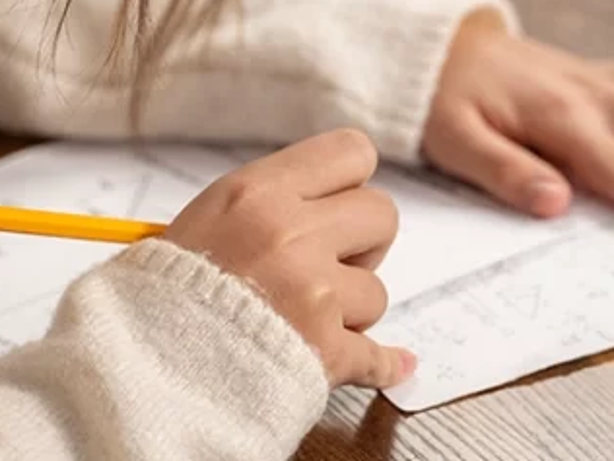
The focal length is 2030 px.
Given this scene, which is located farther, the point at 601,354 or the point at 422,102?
the point at 422,102

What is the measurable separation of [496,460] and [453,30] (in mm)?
287

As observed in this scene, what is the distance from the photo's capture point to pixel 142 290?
0.70 metres

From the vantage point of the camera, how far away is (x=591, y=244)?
0.86 m

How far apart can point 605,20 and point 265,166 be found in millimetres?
333

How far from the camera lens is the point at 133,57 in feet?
3.11

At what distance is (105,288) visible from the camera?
705 millimetres

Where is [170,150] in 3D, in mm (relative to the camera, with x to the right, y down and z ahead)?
(-64, -37, 954)

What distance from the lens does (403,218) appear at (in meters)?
0.88

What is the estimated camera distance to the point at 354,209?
0.77 metres

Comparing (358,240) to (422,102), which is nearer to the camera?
(358,240)

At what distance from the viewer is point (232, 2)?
98 centimetres

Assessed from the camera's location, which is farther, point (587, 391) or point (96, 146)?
point (96, 146)

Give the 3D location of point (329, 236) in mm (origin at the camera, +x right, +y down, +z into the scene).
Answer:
(8, 2, 748)

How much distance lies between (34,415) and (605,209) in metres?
0.31

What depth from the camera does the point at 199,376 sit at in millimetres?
687

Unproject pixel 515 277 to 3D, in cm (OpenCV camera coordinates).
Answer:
(9, 2, 83)

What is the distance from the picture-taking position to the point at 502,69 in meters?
0.94

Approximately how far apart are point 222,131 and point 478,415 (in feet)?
0.84

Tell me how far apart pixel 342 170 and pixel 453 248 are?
10cm

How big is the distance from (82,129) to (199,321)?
0.92ft
